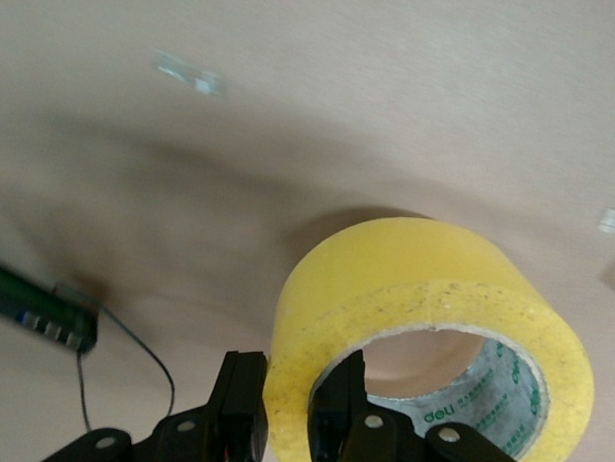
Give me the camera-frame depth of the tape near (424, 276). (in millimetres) 114 mm
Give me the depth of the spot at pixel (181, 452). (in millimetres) 90 mm
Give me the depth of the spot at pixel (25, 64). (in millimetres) 179 mm
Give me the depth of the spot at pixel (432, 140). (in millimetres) 186 mm
